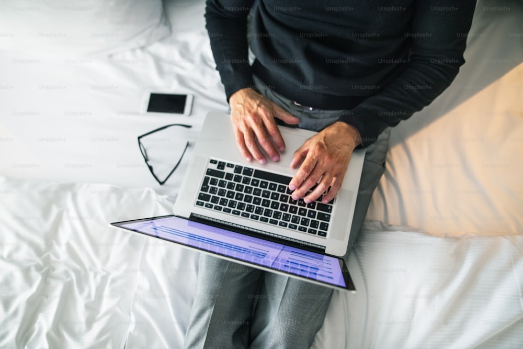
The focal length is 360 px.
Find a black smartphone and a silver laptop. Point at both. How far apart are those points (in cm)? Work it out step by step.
Black smartphone: pixel (170, 103), depth ≈ 97.6 cm
Silver laptop: pixel (258, 210), depth ≈ 69.1 cm
Gap in the image plane ≈ 35.3 cm
Depth gap = 97.6 − 69.1 = 28.5 cm
Straight-line distance = √(gap in the image plane² + depth gap²) = √(35.3² + 28.5²) = 45.4 cm
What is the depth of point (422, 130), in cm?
86.8
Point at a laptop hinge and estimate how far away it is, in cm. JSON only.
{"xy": [258, 233], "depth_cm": 68.3}
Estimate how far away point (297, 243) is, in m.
0.67
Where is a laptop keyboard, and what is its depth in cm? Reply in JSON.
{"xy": [261, 198], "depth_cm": 69.9}
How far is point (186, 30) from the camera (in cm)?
109.3
